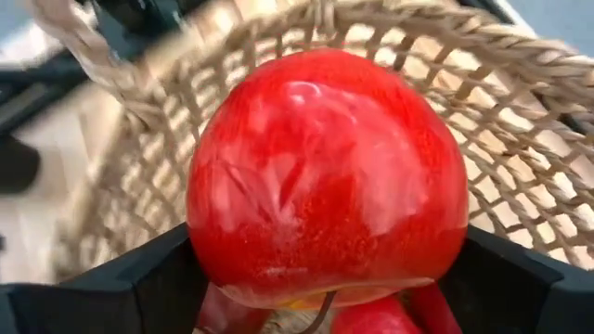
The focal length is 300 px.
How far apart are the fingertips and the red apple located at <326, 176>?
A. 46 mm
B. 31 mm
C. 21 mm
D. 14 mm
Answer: A. 46 mm
